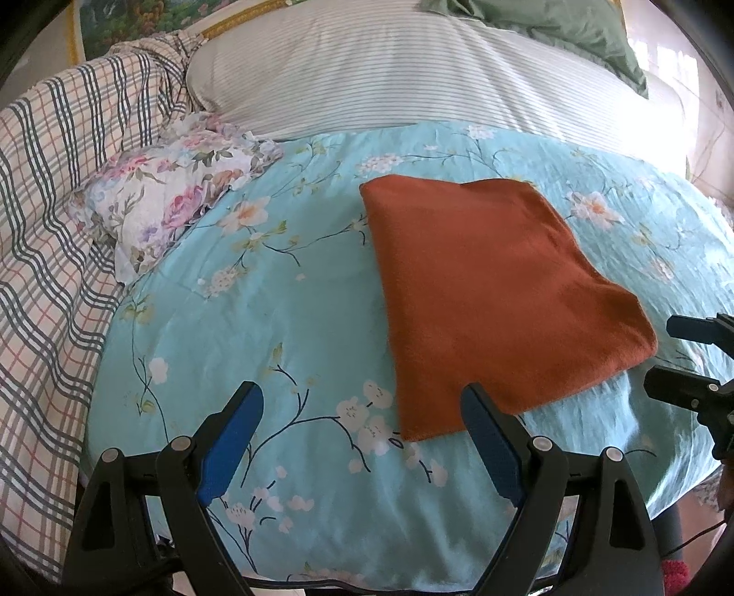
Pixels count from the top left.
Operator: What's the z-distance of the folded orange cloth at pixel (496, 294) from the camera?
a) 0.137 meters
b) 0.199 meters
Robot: b
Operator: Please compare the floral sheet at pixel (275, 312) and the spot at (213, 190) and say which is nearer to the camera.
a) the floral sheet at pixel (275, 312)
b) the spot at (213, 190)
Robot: a
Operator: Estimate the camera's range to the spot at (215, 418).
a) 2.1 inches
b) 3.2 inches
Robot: b
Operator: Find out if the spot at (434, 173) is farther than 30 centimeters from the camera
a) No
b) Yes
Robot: b
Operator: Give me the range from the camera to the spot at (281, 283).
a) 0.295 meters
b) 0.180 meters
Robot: a
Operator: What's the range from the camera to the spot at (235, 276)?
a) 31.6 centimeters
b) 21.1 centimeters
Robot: a
